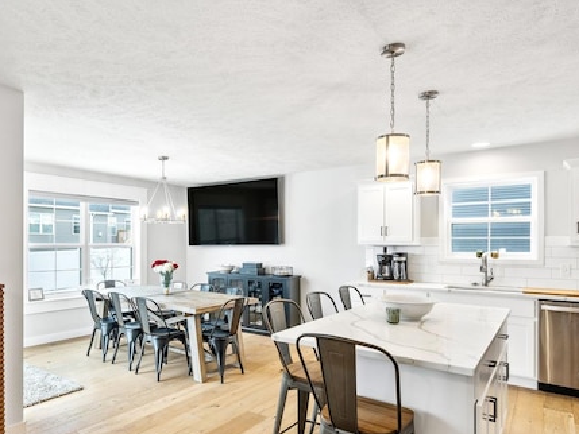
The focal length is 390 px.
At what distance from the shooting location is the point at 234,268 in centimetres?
646

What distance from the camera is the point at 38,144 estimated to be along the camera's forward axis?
430 centimetres

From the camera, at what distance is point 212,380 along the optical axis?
151 inches

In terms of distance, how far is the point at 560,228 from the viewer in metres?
3.98

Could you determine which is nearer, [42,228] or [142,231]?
[42,228]

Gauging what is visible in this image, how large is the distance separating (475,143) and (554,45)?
2.11 metres

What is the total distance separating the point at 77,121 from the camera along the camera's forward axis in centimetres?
353

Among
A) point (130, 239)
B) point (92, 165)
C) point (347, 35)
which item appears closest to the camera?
point (347, 35)

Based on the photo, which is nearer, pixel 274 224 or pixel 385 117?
pixel 385 117

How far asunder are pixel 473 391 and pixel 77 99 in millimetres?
3184

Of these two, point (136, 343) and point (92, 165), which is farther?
point (92, 165)

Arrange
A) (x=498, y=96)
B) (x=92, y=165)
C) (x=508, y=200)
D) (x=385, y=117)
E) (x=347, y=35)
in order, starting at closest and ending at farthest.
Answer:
(x=347, y=35)
(x=498, y=96)
(x=385, y=117)
(x=508, y=200)
(x=92, y=165)

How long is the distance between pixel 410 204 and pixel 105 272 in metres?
4.73

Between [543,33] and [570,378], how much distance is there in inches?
120

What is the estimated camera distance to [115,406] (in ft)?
10.6

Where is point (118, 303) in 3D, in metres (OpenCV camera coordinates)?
(-1.87, 0.96, 4.19)

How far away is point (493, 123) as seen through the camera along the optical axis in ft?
11.4

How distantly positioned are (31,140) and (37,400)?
101 inches

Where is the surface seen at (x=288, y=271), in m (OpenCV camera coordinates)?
(-0.02, 0.86, 5.92)

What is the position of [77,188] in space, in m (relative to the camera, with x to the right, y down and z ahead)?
(-3.05, -0.40, 5.68)

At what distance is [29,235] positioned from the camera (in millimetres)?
5201

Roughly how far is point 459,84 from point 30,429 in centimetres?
397

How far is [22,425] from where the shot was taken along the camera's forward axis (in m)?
2.70
